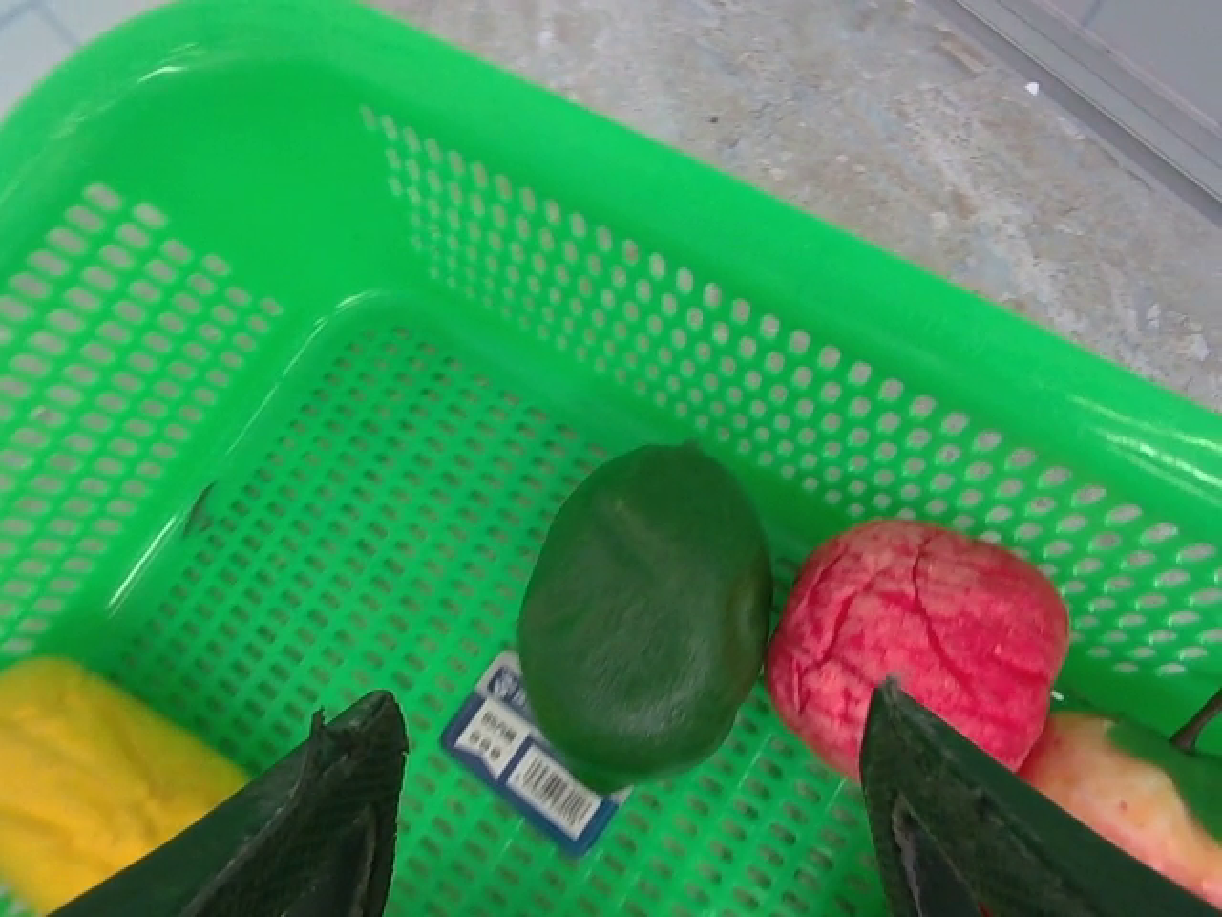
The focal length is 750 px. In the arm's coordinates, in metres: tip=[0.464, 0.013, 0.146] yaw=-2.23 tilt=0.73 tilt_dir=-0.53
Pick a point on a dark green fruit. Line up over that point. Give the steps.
Dark green fruit: at (642, 625)
Going straight down, the gripper lands at: (672, 703)
Gap right in the picture ~ -0.007 m
Gap up in the picture ~ 0.017 m
Picture right, in the arm's axes = (cos(yaw), sin(yaw)) = (cos(-2.23), sin(-2.23)) = (-0.612, -0.790)
Picture up, in the arm's axes = (-sin(yaw), cos(yaw)) = (0.790, -0.612)
Move = gap right * picture right + gap up * picture up = -0.007 * (-0.612, -0.790) + 0.017 * (0.790, -0.612) = (0.018, -0.005) m
New position = tip + move = (0.464, 0.013) + (0.018, -0.005) = (0.482, 0.008) m
Distance to move = sqrt(0.018**2 + (-0.005)**2) = 0.019 m
Already lined up (within 0.02 m)? 0.019 < 0.02, so yes
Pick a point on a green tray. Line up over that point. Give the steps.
Green tray: at (346, 295)
Going straight down, the gripper lands at: (672, 703)
Gap right in the picture ~ -0.114 m
Gap up in the picture ~ 0.133 m
Picture right, in the arm's axes = (cos(yaw), sin(yaw)) = (cos(-2.23), sin(-2.23)) = (-0.612, -0.790)
Picture up, in the arm's axes = (-sin(yaw), cos(yaw)) = (0.790, -0.612)
Move = gap right * picture right + gap up * picture up = -0.114 * (-0.612, -0.790) + 0.133 * (0.790, -0.612) = (0.175, 0.009) m
New position = tip + move = (0.464, 0.013) + (0.175, 0.009) = (0.639, 0.022) m
Distance to move = sqrt(0.175**2 + 0.009**2) = 0.175 m
Already lined up (within 0.02 m)? 0.175 >= 0.02, so no
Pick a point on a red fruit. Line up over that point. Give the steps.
Red fruit: at (919, 602)
Going straight down, the gripper lands at: (672, 703)
Gap right in the picture ~ 0.054 m
Gap up in the picture ~ 0.022 m
Picture right, in the arm's axes = (cos(yaw), sin(yaw)) = (cos(-2.23), sin(-2.23)) = (-0.612, -0.790)
Picture up, in the arm's axes = (-sin(yaw), cos(yaw)) = (0.790, -0.612)
Move = gap right * picture right + gap up * picture up = 0.054 * (-0.612, -0.790) + 0.022 * (0.790, -0.612) = (-0.016, -0.056) m
New position = tip + move = (0.464, 0.013) + (-0.016, -0.056) = (0.448, -0.043) m
Distance to move = sqrt((-0.016)**2 + (-0.056)**2) = 0.058 m
Already lined up (within 0.02 m)? 0.058 >= 0.02, so no
